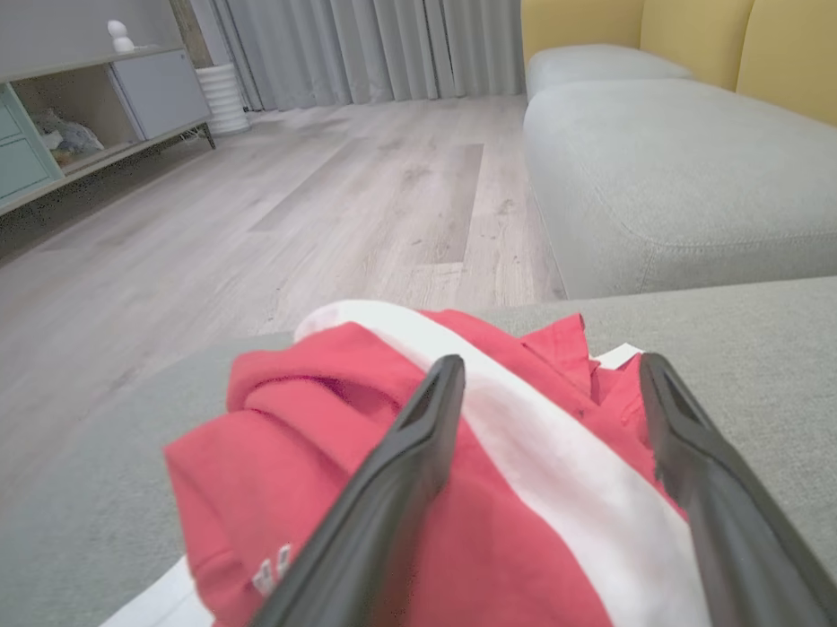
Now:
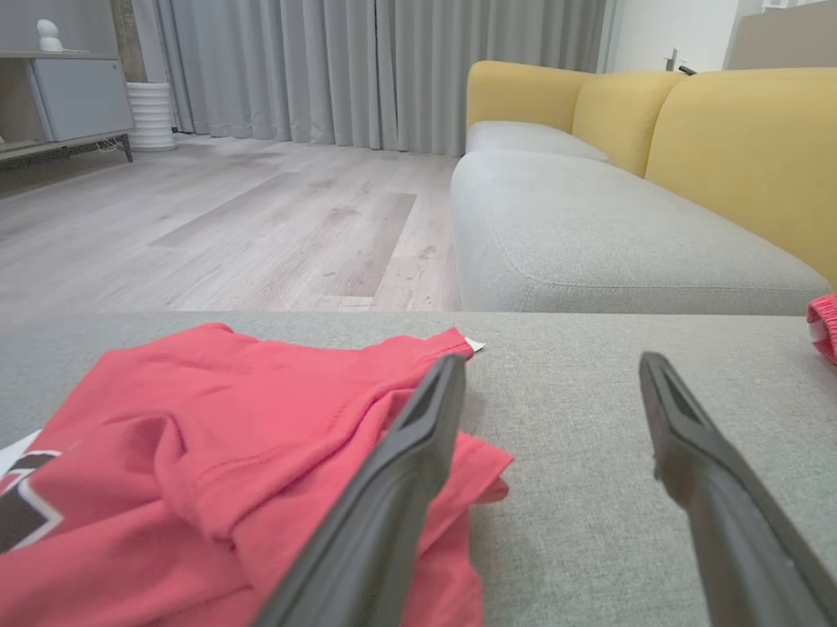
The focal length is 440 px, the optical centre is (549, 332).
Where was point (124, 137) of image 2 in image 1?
[203, 125]
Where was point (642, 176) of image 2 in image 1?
[734, 89]
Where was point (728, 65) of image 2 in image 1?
out of view
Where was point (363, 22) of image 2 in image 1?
out of view
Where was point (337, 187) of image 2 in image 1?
[405, 146]
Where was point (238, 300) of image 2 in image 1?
[338, 279]
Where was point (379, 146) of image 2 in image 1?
[436, 95]
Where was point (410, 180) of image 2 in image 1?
[474, 128]
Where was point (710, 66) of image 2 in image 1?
out of view
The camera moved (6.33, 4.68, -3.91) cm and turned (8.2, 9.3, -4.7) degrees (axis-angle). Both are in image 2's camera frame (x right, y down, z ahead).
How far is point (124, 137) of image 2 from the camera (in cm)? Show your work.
In image 1: (203, 125)
Lens distortion: too large to triangulate
Depth by eye ≈ 207.7 cm
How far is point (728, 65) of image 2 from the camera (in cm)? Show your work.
In image 1: out of view, so can't triangulate
Depth by eye ≈ 161.7 cm
